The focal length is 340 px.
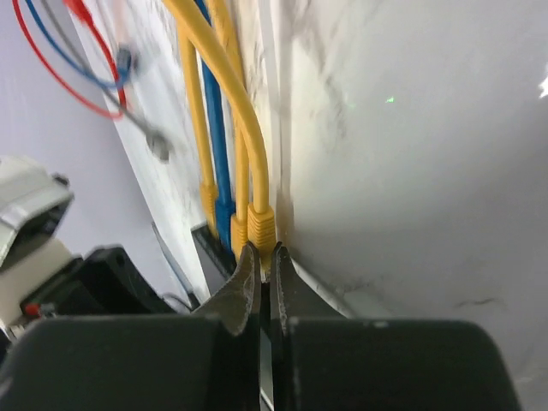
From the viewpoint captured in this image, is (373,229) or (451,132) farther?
(373,229)

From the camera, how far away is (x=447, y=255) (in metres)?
0.076

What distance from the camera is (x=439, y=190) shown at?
71 mm

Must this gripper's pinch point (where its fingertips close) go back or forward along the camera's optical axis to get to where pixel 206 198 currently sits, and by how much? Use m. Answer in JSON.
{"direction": "forward", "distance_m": 0.024}

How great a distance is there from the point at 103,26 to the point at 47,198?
20.6cm

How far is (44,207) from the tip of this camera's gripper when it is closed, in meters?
0.114

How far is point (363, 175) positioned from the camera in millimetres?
89

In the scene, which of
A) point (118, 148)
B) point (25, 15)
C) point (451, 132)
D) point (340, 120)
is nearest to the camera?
point (451, 132)

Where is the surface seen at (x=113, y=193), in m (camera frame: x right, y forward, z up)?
(-0.314, 0.659, 0.026)

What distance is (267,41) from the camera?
100 millimetres

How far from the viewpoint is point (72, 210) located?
2.065ft

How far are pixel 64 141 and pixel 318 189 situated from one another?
59.7 centimetres

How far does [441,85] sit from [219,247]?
0.461 feet

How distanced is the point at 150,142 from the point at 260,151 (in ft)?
0.649

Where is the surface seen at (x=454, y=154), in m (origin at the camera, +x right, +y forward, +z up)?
(0.035, 0.065, 0.010)

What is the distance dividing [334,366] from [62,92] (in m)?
0.637

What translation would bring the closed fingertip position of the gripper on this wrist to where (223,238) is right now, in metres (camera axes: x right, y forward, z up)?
(-0.024, 0.025, 0.004)

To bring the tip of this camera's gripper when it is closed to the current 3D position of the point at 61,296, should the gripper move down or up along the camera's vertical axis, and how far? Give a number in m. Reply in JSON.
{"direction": "down", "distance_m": 0.025}

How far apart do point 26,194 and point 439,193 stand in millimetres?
179

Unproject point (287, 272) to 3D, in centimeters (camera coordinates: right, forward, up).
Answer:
(0.5, 10.8, -2.1)

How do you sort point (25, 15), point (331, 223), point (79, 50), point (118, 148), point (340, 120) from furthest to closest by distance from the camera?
point (118, 148) > point (79, 50) > point (25, 15) > point (331, 223) > point (340, 120)

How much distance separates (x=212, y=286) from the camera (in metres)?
0.206

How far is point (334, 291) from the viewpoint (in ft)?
0.429

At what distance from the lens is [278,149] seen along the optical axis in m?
0.121

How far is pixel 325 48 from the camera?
3.21 inches

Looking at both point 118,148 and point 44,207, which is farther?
point 118,148

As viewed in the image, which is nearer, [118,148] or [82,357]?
[82,357]
